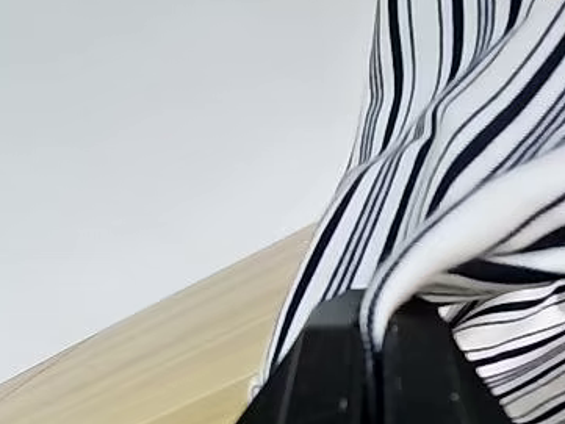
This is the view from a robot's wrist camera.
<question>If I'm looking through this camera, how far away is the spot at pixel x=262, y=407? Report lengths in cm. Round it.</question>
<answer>6 cm</answer>
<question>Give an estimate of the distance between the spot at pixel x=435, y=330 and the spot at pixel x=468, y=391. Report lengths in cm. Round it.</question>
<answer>1 cm</answer>
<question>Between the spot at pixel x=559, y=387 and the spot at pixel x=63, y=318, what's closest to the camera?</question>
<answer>The spot at pixel x=559, y=387</answer>
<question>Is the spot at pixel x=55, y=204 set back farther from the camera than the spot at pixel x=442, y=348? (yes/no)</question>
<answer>Yes</answer>
